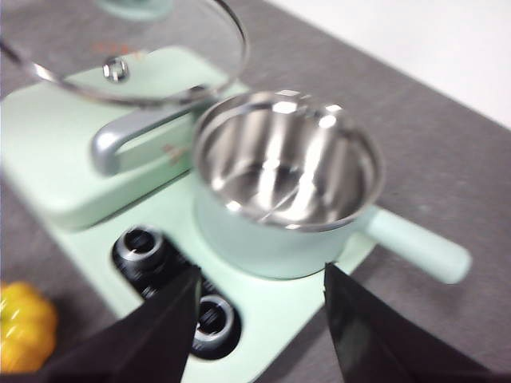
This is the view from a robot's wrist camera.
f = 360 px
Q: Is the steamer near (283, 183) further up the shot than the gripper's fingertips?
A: Yes.
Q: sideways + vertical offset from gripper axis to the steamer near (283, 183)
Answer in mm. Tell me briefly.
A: You'd move 22 millimetres right and 53 millimetres down.
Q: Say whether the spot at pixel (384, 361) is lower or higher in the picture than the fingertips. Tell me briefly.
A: The spot at pixel (384, 361) is lower in the picture.
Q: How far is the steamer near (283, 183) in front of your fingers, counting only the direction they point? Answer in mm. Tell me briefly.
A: About 239 millimetres, forward only.
